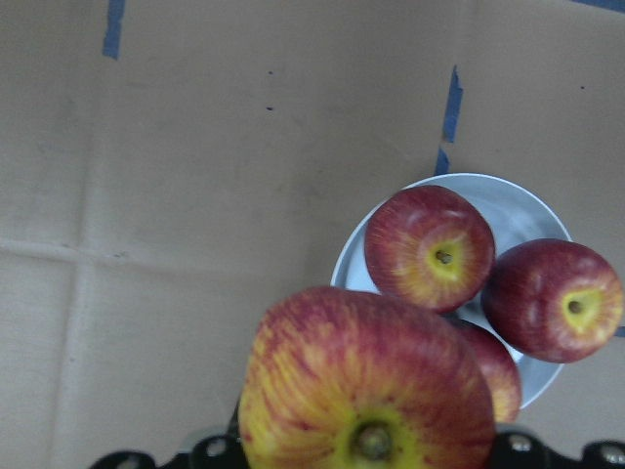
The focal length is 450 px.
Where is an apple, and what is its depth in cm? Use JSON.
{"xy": [363, 380], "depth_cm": 10.0}
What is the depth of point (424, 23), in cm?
31.3
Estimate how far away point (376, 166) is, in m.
0.32
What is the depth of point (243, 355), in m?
0.33
